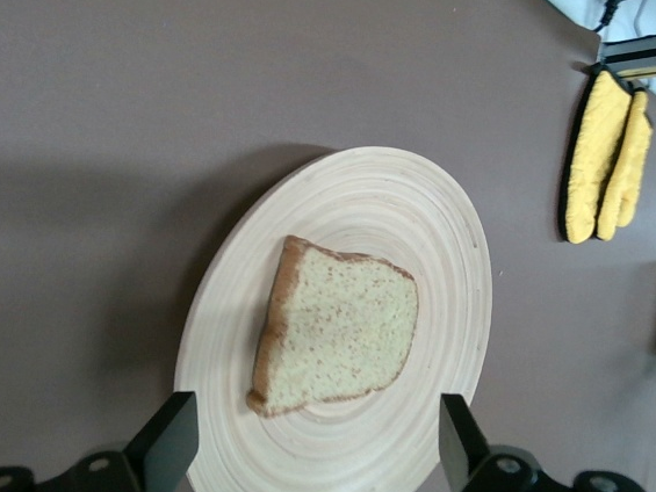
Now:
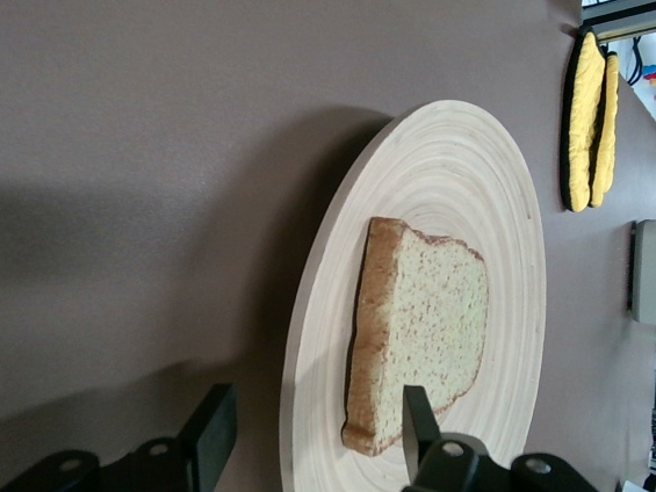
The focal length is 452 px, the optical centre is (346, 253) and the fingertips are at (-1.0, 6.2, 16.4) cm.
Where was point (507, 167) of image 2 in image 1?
[450, 201]
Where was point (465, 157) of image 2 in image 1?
[399, 190]
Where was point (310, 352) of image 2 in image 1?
[209, 330]
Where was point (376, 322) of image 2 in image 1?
[279, 316]
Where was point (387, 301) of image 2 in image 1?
[287, 301]
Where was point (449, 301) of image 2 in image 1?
[367, 309]
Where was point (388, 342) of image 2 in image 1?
[286, 333]
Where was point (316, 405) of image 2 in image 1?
[217, 371]
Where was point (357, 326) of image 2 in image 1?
[268, 317]
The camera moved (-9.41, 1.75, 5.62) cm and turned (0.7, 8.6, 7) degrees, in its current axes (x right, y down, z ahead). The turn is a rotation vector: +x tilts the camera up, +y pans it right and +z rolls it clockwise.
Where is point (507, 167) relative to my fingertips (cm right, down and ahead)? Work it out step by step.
In image 1: (450, 201)
Lens distortion: small
With the camera's turn undone = (450, 201) rotated by (-0.7, -8.6, -7) degrees = (374, 200)
Disparity in x = 374 − 507 = -133 px
Pixels from centre = 374 − 346 = 28 px
Depth = (focal length × move right − pixels from centre × move ahead) / disparity = (452 × (-9.41) − 28 × 5.62) / (-133) = (-4253.32 − 157.36) / (-133) = -4410.68 / (-133) = 33.2 cm
Right of the camera ≈ 12.0 cm
Down from the camera ≈ -6.3 cm
Offset = (right, down, depth) − fingertips = (12.0, -6.3, 33.2) − (-1.0, 6.2, 16.4) = (13.0, -12.5, 16.8) cm
Would the fingertips close on that exact spot? no
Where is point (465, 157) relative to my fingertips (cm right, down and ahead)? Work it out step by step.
In image 1: (399, 190)
Lens distortion: small
With the camera's turn undone = (399, 190) rotated by (-0.7, -8.6, -7) degrees = (323, 194)
Disparity in x = 323 − 465 = -142 px
Pixels from centre = 323 − 346 = -23 px
Depth = (focal length × move right − pixels from centre × move ahead) / disparity = (452 × (-9.41) − (-23) × 5.62) / (-142) = (-4253.32 − (-129.26)) / (-142) = -4124.06 / (-142) = 29.0 cm
Right of the camera = (x − centre x) × depth / focal length = (465 − 346) × 29.0 / 452 = 7.6 cm
Down from the camera = (y − centre y) × depth / focal length = (157 − 253) × 29.0 / 452 = -6.2 cm
Offset = (right, down, depth) − fingertips = (7.6, -6.2, 29.0) − (-1.0, 6.2, 16.4) = (8.6, -12.4, 12.6) cm
Would the fingertips close on that exact spot? no
